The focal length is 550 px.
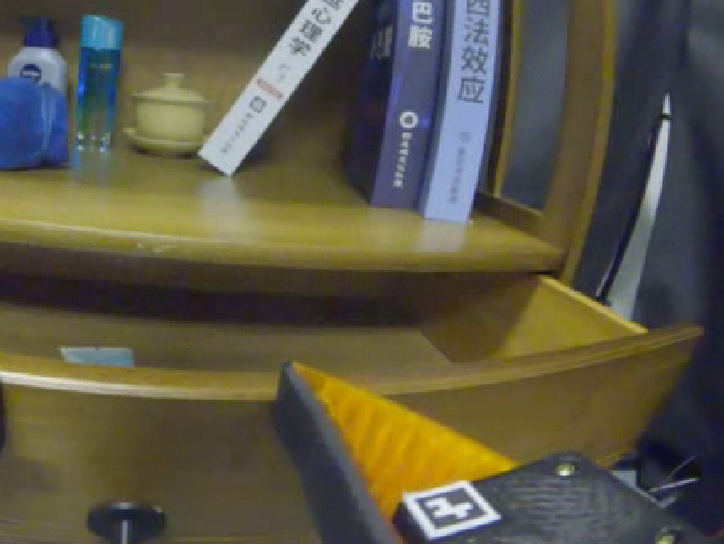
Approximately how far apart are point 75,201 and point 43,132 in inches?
3.64

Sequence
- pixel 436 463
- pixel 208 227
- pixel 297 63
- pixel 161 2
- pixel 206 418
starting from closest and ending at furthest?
1. pixel 436 463
2. pixel 206 418
3. pixel 208 227
4. pixel 297 63
5. pixel 161 2

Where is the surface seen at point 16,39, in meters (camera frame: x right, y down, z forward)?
(-0.348, -0.275, 0.441)

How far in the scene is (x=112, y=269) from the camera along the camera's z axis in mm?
427

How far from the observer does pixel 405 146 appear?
39.3 centimetres

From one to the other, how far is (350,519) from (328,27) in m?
0.399

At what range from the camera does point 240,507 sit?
17.6 centimetres

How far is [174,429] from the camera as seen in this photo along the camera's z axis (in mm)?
156

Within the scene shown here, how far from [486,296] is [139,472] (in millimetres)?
303

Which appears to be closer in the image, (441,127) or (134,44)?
(441,127)

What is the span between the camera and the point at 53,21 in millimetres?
448

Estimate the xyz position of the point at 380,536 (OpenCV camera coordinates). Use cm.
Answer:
(0.8, 5.2, 8.6)

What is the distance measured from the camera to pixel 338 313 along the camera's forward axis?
19.02 inches

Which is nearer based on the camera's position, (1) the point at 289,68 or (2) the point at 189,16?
(1) the point at 289,68

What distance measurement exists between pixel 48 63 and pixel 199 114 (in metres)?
0.162

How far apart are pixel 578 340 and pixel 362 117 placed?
29.2 cm

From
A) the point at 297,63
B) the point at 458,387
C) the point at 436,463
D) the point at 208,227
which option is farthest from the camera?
the point at 297,63

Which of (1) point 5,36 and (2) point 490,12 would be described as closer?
(2) point 490,12

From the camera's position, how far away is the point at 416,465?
0.113m

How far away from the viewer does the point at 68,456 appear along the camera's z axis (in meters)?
0.146

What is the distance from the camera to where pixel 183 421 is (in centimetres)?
15.6

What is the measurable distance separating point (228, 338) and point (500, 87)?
0.984 feet

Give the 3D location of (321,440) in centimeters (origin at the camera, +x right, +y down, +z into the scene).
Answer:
(-0.6, 4.5, 12.5)
